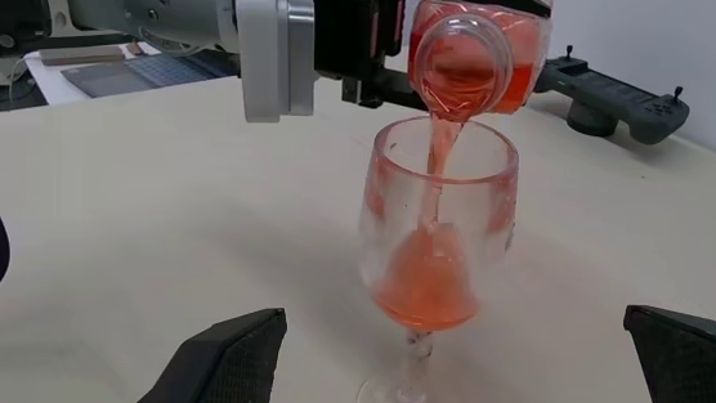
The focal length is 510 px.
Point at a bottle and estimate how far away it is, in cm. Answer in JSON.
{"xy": [477, 54], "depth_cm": 19.5}
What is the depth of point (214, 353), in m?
0.075
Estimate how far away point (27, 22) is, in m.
0.241
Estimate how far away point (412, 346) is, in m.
0.266
